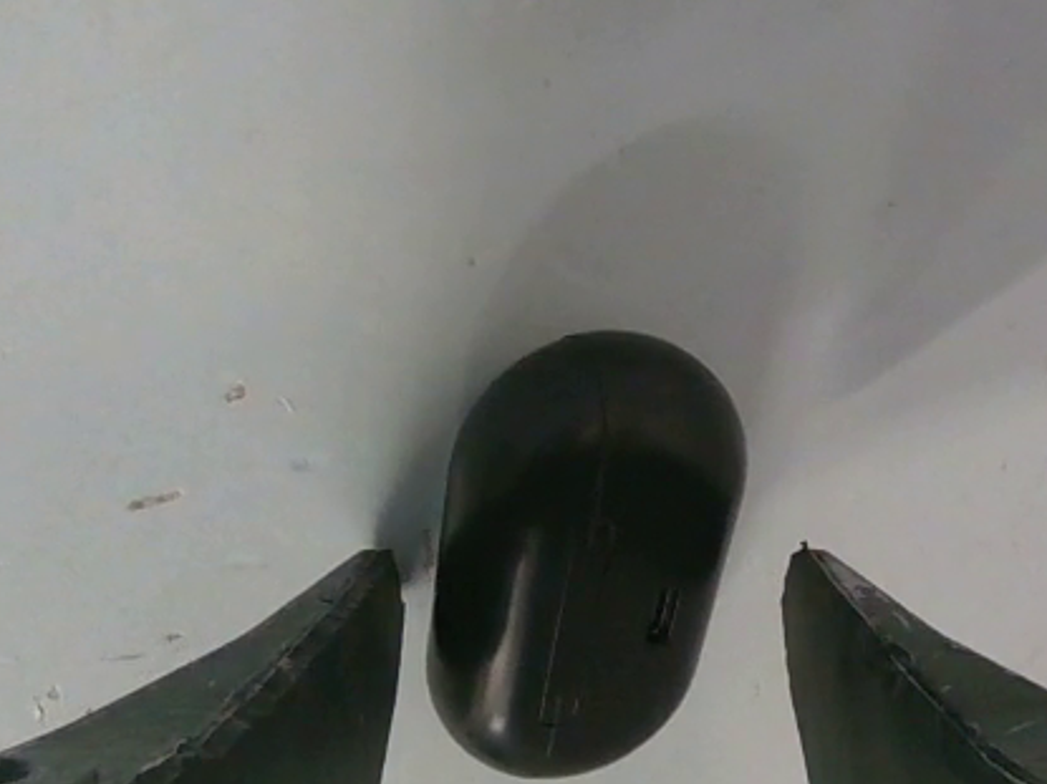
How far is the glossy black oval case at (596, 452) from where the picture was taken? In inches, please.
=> ~5 inches
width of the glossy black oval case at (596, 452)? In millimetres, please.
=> ~38 millimetres
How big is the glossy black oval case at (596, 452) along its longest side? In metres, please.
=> ~0.06 metres
